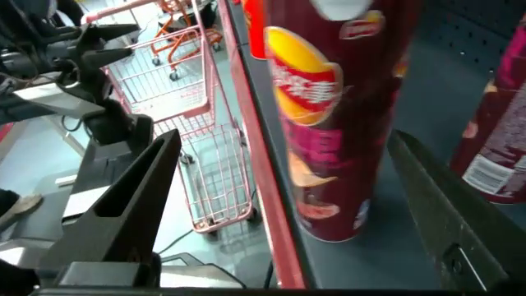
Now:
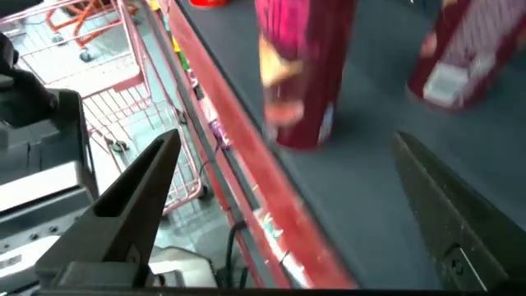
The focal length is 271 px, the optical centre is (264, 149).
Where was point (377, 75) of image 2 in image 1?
hidden
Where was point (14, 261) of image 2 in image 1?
hidden
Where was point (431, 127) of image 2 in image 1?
hidden
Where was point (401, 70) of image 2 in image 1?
[445, 146]
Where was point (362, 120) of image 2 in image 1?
[385, 200]
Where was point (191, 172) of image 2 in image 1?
[244, 194]
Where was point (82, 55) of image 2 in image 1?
[172, 75]
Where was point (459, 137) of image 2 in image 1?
hidden
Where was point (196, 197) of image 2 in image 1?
[246, 219]
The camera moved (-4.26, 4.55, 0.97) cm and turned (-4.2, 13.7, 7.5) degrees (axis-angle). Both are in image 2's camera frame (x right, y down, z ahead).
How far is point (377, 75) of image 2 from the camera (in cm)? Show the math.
In image 1: hidden, so can't triangulate
Estimated depth ≈ 30.7 cm
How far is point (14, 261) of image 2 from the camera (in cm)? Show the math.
In image 1: hidden, so can't triangulate
Estimated depth ≈ 36.8 cm
